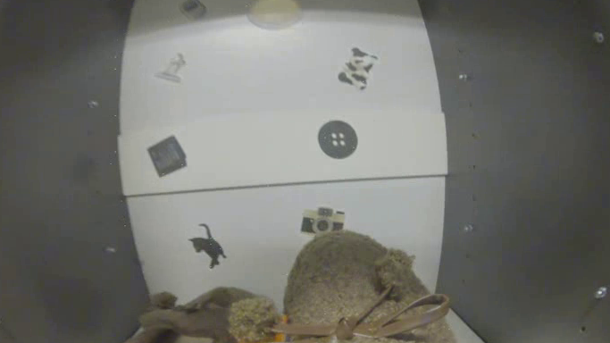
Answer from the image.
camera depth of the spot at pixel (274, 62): 282 millimetres
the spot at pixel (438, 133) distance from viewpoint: 285 millimetres
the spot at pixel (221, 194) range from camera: 280 millimetres
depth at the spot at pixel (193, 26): 278 millimetres
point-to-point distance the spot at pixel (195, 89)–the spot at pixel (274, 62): 86 millimetres
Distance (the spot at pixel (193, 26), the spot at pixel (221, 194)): 224 millimetres
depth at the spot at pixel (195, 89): 278 millimetres
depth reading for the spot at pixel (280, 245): 283 millimetres
